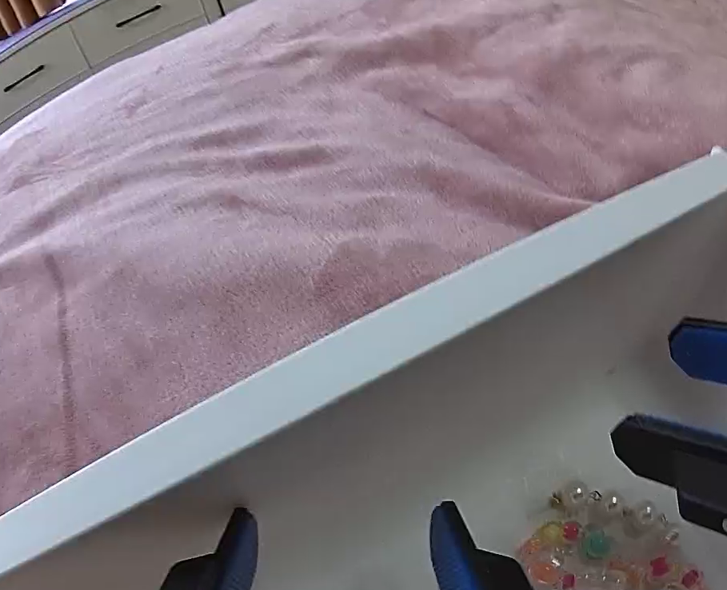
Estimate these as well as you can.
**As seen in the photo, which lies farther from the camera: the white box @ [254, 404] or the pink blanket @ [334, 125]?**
the pink blanket

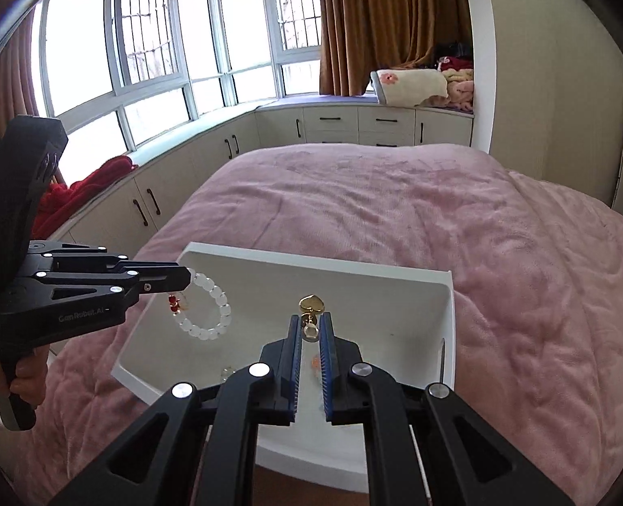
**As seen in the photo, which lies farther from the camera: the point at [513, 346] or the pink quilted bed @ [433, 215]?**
the pink quilted bed @ [433, 215]

